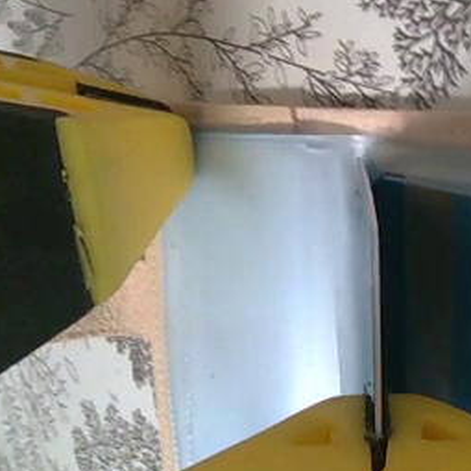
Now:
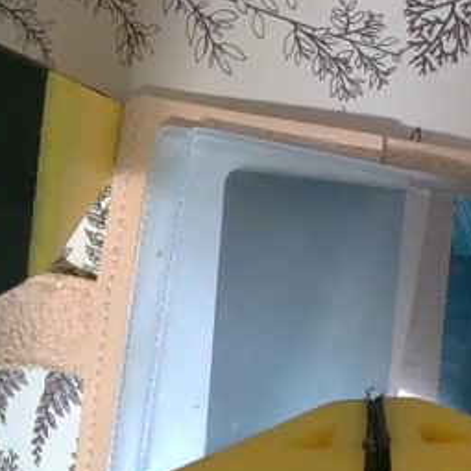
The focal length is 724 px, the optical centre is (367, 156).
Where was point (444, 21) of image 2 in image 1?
[430, 52]
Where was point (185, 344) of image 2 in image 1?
[270, 377]
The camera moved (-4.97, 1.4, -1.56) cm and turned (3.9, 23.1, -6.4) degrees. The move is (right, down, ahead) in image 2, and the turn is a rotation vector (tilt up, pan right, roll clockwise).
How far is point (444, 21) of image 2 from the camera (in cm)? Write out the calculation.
Same point in image 1: (430, 52)
Lens distortion: small
Corrected for the turn = (430, 52) rotated by (-3.9, -23.1, 6.4) degrees = (140, 90)
Disparity in x = 140 − 444 = -304 px
Pixels from centre = 140 − 367 = -227 px
Depth = (focal length × move right − pixels from centre × move ahead) / disparity = (724 × (-4.97) − (-227) × (-1.56)) / (-304) = (-3598.28 − 354.12) / (-304) = -3952.4 / (-304) = 13.0 cm
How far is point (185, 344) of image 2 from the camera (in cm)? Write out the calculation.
Same point in image 1: (270, 377)
Lens distortion: small
Corrected for the turn = (270, 377) rotated by (-3.9, -23.1, 6.4) degrees = (-105, 441)
Disparity in x = -105 − 185 = -290 px
Pixels from centre = -105 − 367 = -472 px
Depth = (focal length × move right − pixels from centre × move ahead) / disparity = (724 × (-4.97) − (-472) × (-1.56)) / (-290) = (-3598.28 − 736.32) / (-290) = -4334.6 / (-290) = 14.9 cm
